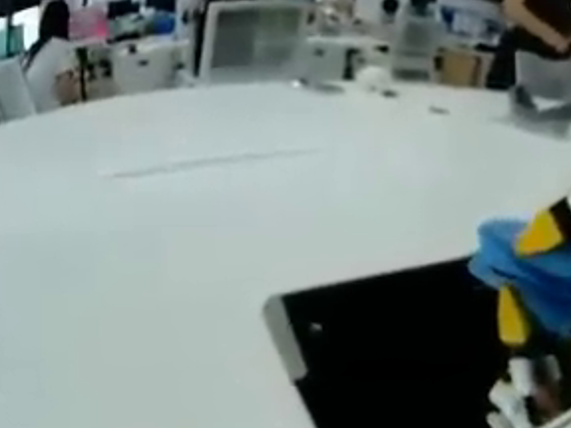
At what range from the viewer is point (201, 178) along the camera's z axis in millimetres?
501

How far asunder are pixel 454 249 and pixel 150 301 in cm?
25.4

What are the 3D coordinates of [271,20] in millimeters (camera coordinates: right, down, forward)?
(-117, -820, 1708)

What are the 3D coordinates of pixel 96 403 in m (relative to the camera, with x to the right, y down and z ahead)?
(-0.119, 0.099, 0.213)

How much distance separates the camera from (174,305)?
29.0 centimetres

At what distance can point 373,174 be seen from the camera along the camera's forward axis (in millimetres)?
505

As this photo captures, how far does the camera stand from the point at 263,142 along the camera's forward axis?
2.025 ft

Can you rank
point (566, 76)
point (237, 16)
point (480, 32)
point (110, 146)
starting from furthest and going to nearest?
point (480, 32) > point (237, 16) > point (566, 76) > point (110, 146)

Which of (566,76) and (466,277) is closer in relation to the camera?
(466,277)

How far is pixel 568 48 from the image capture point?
1.225 m

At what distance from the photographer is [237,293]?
299 millimetres

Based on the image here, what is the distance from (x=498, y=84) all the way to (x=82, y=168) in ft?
4.995

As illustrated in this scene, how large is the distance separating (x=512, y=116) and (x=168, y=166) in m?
0.796

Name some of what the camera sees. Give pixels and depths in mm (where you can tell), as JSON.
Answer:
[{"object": "mirror", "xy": [446, 375]}, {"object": "white table", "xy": [80, 299], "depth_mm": 300}]

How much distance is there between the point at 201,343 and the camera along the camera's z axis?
0.255 m

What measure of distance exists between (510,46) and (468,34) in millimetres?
4198

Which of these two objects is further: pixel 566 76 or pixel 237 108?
pixel 566 76

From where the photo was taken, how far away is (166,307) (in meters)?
0.289
